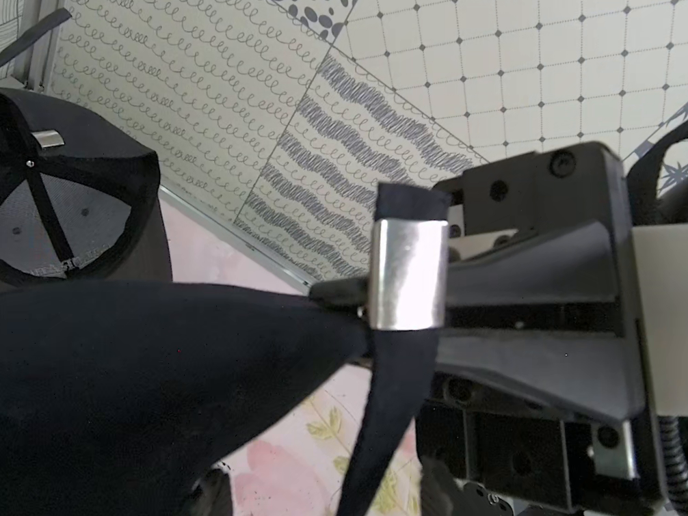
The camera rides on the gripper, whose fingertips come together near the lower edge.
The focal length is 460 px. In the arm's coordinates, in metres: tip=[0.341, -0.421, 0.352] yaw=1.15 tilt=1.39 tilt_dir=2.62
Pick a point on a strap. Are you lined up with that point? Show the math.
Strap: at (395, 390)
Going straight down, the gripper lands at: (326, 492)
Offset right in the picture: about 0.003 m
Offset up in the picture: about 0.009 m
Picture right, in the arm's axes = (cos(yaw), sin(yaw)) = (cos(1.15), sin(1.15)) = (0.408, 0.913)
Picture up, in the arm's axes = (-sin(yaw), cos(yaw)) = (-0.913, 0.408)
Move = offset right * picture right + offset up * picture up = 0.003 * (0.408, 0.913) + 0.009 * (-0.913, 0.408) = (-0.007, 0.006) m
Target = tip + move = (0.341, -0.421) + (-0.007, 0.006) = (0.334, -0.415) m
Length of the move = sqrt((-0.007)^2 + 0.006^2) = 0.009 m
Lined up (within 0.02 m)? 0.009 < 0.02, so yes
